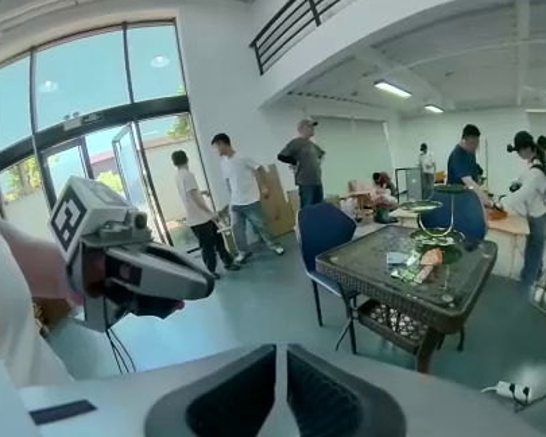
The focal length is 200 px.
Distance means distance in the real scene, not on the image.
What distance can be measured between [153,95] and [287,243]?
3.47 m

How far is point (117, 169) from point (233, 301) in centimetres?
323.8

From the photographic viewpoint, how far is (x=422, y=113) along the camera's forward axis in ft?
16.21

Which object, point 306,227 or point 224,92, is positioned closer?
point 306,227

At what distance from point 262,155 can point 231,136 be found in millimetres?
672

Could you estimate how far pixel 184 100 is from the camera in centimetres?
331.0

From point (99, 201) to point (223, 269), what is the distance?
8.918 ft

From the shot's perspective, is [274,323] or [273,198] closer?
[274,323]

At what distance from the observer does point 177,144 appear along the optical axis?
3.41 metres

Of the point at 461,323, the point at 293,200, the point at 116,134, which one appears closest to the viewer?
the point at 461,323

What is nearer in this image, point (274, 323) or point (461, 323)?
point (461, 323)

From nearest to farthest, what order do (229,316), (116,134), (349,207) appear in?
(229,316) < (116,134) < (349,207)

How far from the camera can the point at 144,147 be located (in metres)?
3.15

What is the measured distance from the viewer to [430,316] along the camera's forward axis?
42.2 centimetres

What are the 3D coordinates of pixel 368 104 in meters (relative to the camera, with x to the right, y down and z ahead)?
(2.602, -3.245, 5.090)

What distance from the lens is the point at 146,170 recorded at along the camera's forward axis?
3.09m

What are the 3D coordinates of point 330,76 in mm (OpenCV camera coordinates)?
(1017, -2627, 3334)

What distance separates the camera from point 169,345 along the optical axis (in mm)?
1360

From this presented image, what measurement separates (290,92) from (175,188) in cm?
294.1

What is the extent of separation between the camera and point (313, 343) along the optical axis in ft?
3.81

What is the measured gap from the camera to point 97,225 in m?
0.17

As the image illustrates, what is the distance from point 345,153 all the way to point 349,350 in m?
4.88

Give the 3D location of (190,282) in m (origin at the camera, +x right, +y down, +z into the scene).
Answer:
(-0.075, 0.056, 0.171)
